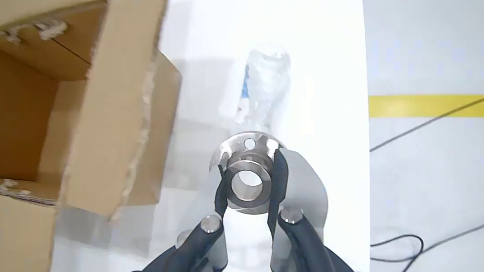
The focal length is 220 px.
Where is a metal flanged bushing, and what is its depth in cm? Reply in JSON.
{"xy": [246, 155], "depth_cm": 12.6}
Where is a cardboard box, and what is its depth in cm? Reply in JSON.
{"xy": [77, 92], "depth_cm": 42.8}
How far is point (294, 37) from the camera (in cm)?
37.0
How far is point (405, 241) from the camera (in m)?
0.76
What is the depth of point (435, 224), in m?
0.76
